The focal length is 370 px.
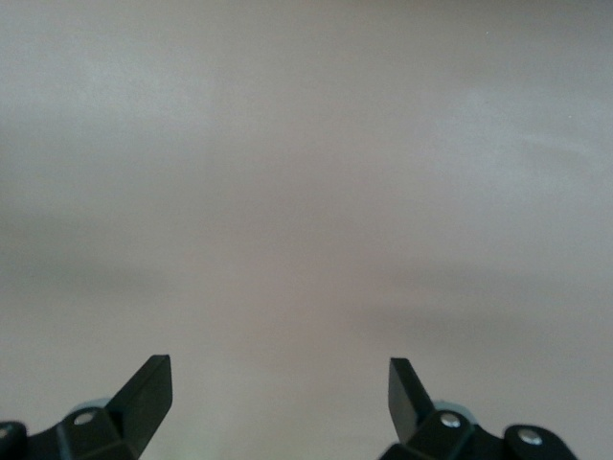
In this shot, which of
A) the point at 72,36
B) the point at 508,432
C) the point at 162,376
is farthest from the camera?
the point at 72,36

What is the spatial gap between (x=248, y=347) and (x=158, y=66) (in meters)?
0.427

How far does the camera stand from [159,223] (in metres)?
0.540

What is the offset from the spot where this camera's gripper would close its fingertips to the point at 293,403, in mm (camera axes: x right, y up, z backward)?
(-14, -217, -428)

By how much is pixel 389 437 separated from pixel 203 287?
0.388 metres

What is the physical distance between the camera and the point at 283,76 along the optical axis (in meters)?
0.508

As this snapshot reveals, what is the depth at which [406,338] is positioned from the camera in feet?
1.888

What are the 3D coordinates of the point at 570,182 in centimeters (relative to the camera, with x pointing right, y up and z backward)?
(38.4, 7.2, -53.9)

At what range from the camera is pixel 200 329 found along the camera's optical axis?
568 millimetres

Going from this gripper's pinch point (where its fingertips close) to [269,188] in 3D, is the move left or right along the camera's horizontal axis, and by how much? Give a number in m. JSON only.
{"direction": "left", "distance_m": 0.046}

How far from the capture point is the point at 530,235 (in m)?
0.551

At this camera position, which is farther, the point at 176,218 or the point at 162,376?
the point at 176,218

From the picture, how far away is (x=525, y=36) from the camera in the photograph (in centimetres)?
50.5

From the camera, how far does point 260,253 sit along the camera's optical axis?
549 mm

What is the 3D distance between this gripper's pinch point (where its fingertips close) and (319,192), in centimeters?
39.1

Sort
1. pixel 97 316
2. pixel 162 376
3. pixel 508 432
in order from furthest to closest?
pixel 97 316 → pixel 162 376 → pixel 508 432

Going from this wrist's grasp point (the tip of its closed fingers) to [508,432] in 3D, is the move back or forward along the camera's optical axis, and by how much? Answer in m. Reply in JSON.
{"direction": "back", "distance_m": 0.064}

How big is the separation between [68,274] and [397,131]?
52.7 cm

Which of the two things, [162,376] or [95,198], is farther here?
[95,198]

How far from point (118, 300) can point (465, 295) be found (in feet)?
1.732

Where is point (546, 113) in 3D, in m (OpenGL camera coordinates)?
(0.338, 0.168, -0.522)

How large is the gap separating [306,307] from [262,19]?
410 millimetres

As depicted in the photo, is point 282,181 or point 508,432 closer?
point 508,432

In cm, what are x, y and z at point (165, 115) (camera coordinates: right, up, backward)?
(-20.0, 16.2, -51.4)

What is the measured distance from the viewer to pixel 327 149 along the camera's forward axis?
20.71 inches

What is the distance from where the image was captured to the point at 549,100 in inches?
20.44

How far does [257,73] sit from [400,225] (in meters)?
0.296
